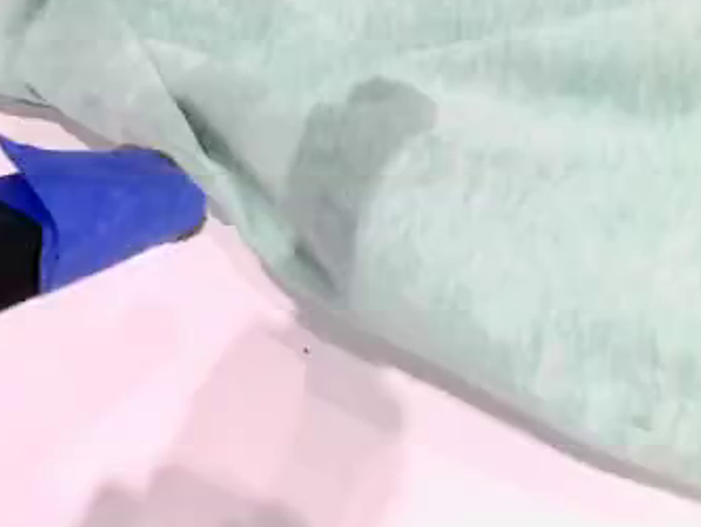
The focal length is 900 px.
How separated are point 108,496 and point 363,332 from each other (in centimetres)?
5.4

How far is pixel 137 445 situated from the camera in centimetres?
15.2

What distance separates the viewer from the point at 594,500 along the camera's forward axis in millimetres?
123

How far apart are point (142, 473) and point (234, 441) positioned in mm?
18

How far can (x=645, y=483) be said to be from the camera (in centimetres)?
12.1

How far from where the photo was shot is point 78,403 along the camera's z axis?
0.16 metres

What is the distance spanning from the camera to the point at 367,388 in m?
0.14

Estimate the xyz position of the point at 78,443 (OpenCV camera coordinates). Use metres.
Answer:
(-0.047, 0.034, 0.157)

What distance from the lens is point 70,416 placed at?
0.16m

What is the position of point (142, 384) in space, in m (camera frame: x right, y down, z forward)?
(-0.036, 0.023, 0.155)

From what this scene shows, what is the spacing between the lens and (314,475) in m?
0.14

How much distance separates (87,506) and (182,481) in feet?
0.06

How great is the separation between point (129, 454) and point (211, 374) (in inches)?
0.82

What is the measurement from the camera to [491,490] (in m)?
0.13

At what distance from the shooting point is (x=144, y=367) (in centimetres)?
15.5

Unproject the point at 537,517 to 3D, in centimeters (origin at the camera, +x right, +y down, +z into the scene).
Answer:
(2.4, 3.7, 12.5)

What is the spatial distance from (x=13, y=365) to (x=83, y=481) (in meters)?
0.03
